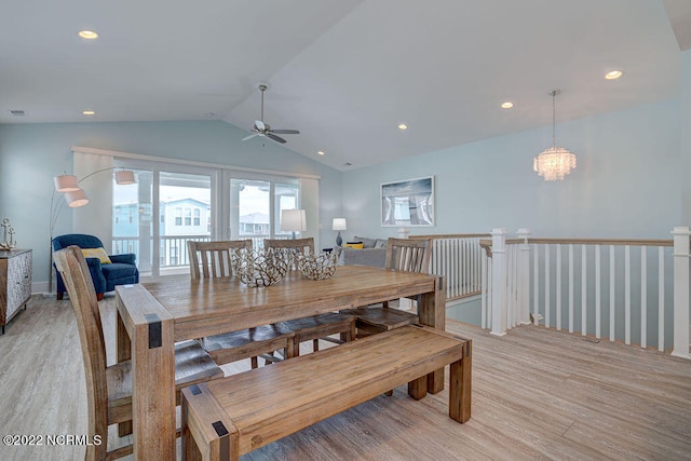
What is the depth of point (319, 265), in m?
2.125
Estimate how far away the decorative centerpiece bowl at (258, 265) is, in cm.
190.3
